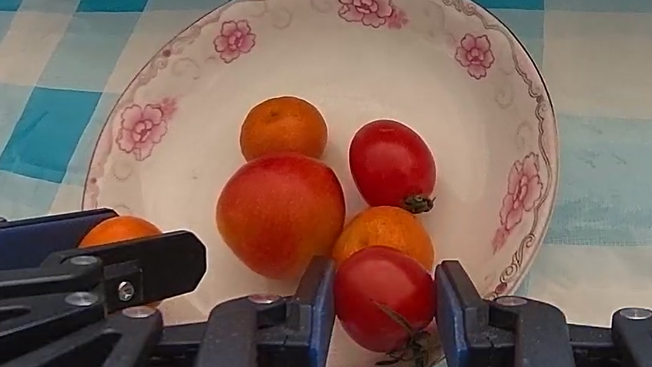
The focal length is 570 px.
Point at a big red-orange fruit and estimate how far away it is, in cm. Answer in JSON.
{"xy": [282, 203], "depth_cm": 18.3}
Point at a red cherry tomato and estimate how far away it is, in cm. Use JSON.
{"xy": [384, 294], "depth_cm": 13.2}
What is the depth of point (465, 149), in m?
0.217
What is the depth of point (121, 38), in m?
0.304
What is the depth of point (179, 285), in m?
0.153
